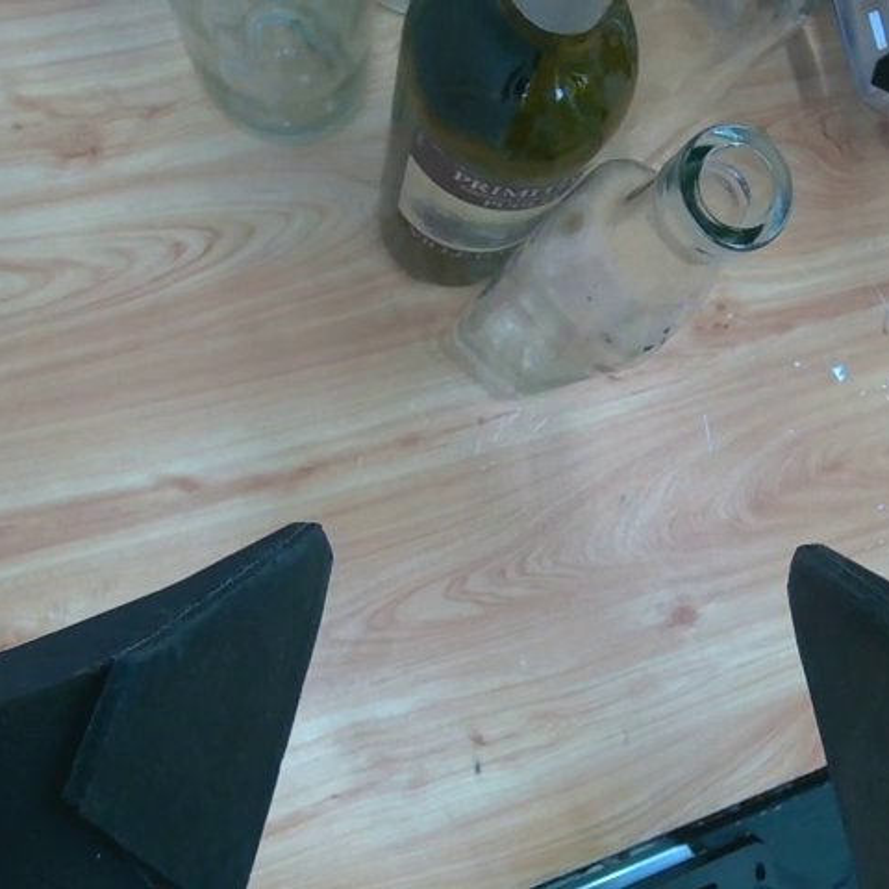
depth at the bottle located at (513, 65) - 219 millimeters
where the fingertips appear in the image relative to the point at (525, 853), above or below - above
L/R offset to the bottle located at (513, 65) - 14 millimeters left
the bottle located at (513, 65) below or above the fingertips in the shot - above
